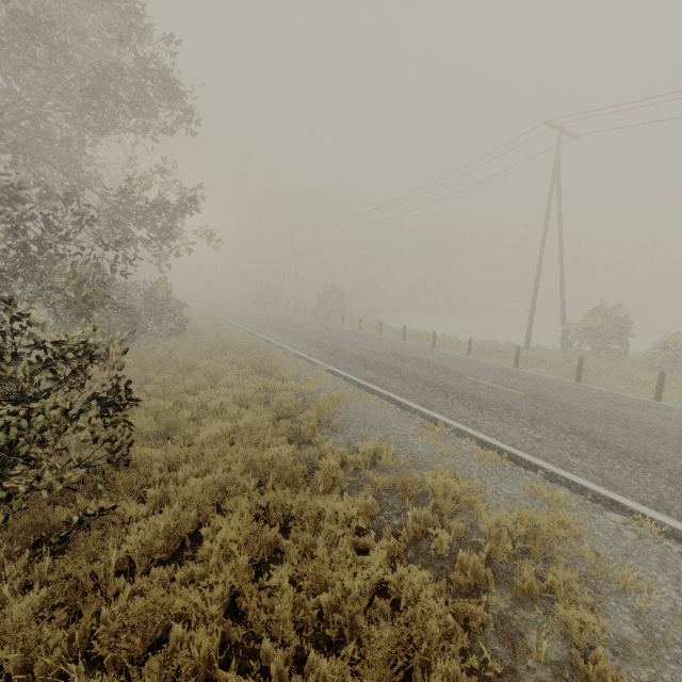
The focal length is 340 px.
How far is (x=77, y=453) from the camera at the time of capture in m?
6.69

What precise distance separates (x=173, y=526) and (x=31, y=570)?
1.57m

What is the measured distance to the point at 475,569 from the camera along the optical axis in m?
4.15

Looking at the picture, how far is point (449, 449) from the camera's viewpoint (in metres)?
7.39

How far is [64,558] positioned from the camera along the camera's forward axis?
4.58 meters

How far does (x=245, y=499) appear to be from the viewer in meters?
5.33

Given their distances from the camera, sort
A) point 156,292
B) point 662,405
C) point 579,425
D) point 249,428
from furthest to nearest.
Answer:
point 156,292 → point 662,405 → point 579,425 → point 249,428

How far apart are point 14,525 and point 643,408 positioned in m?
14.1

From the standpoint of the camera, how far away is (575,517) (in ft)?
17.5

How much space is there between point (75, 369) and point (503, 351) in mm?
18916

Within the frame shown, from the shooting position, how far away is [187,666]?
10.1 ft

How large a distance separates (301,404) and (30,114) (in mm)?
12511

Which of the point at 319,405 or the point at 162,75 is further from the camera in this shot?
the point at 162,75

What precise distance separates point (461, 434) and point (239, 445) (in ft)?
16.9

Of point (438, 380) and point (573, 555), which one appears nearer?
point (573, 555)

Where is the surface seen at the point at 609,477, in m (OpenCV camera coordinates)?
(4.91, 2.51, 6.25)

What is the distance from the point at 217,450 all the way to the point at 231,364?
671cm

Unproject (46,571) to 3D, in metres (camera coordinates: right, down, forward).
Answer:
(-3.61, 2.83, 4.18)

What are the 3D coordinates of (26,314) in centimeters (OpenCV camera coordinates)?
(-412, -34, 446)

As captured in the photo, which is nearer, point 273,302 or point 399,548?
point 399,548

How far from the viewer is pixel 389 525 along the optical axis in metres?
4.80

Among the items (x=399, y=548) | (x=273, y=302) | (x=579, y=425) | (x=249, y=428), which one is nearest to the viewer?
(x=399, y=548)
